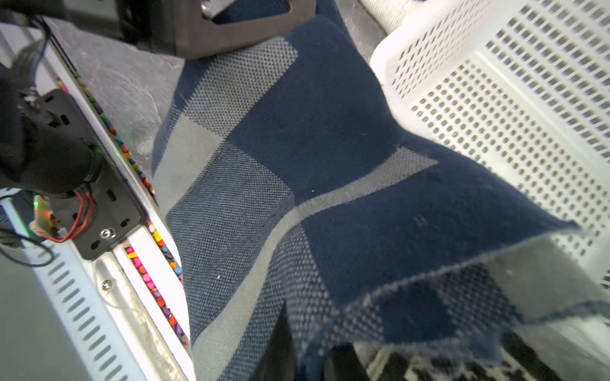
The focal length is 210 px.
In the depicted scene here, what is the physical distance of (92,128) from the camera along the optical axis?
0.260 meters

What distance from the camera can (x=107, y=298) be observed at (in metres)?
0.223

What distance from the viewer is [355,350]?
0.065 meters

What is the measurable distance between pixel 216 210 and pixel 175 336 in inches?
6.95

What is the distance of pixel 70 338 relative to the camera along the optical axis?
0.214 meters

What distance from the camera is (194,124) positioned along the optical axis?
0.124 meters

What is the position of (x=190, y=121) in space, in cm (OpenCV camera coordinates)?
(-6.5, -3.6, 12.3)

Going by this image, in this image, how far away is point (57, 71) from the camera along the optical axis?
27.1 cm

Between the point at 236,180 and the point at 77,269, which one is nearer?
the point at 236,180

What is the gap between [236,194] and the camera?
5.07 inches

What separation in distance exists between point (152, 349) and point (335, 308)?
0.839 feet

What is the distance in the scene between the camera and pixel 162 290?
0.228m

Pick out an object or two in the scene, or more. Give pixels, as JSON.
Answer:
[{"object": "scarf", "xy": [313, 148]}]

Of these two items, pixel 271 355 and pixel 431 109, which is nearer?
pixel 271 355

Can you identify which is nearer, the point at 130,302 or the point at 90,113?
the point at 130,302

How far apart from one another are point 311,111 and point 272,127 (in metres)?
0.023

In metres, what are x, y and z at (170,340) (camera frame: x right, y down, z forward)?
(-0.138, 0.147, 0.220)

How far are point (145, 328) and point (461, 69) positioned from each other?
1.598 ft
